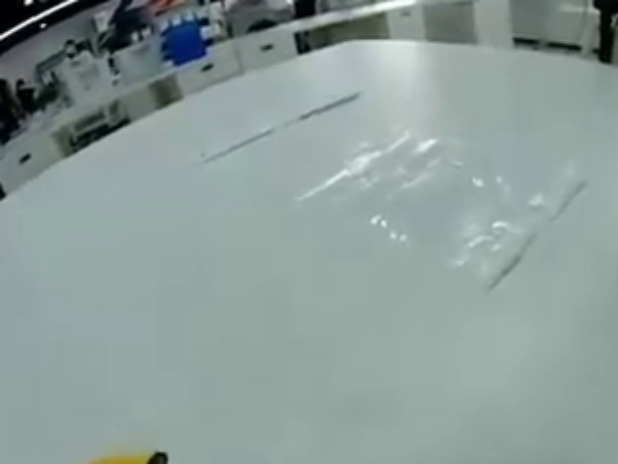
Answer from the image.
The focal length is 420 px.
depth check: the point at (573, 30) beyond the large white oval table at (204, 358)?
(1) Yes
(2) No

1

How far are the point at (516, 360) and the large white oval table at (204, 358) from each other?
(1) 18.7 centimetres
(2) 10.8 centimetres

1

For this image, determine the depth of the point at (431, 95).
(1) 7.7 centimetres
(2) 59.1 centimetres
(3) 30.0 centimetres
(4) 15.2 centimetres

2

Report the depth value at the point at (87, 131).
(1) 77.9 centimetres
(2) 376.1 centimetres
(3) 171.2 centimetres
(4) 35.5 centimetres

2

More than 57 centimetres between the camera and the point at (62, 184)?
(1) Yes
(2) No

1

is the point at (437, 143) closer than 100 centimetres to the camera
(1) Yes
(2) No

1

